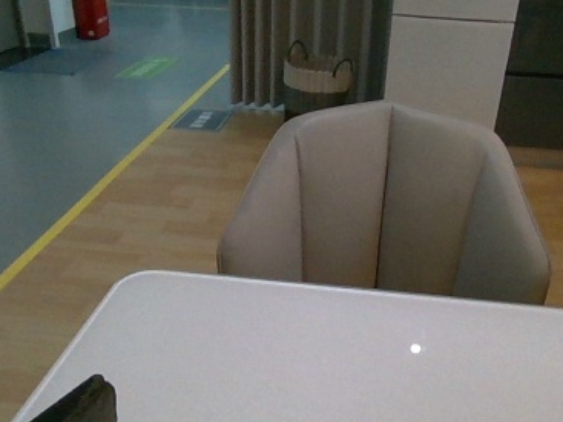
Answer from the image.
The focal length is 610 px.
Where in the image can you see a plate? This image doesn't seem to have a plate in it.
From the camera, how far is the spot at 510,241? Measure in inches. I'd say 32.6 in.
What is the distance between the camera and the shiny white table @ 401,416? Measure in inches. The shiny white table @ 401,416 sits about 22.8 in away.
